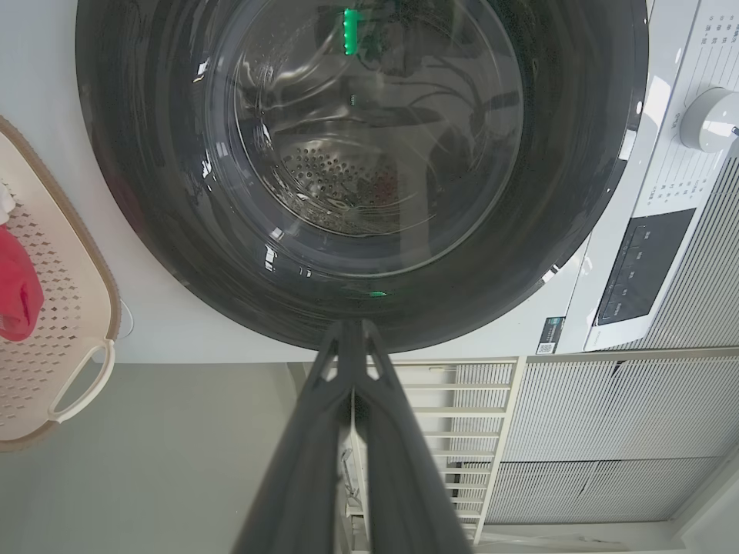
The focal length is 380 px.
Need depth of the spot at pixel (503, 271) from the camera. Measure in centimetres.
approximately 43.1 cm

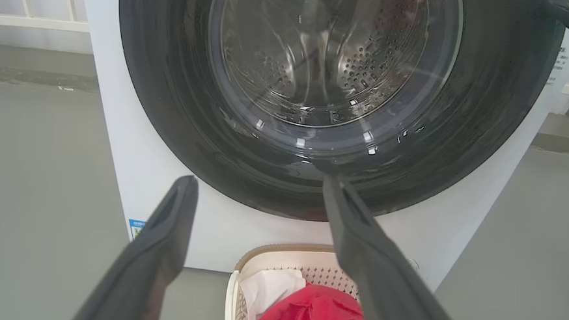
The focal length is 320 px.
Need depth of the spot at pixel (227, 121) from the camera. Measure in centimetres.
approximately 45.6 cm

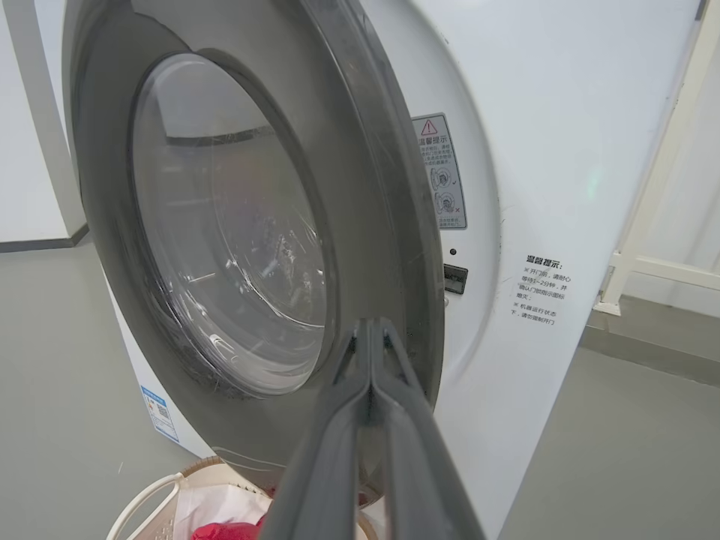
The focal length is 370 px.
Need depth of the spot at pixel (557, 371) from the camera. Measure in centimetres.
approximately 27.4 cm

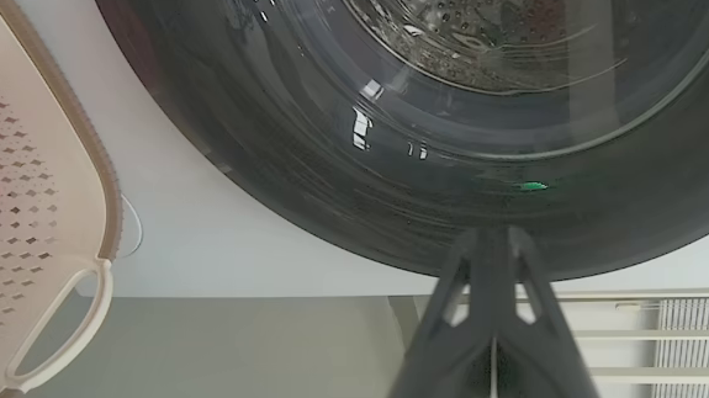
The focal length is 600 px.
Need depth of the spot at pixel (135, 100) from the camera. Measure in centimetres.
approximately 47.9 cm

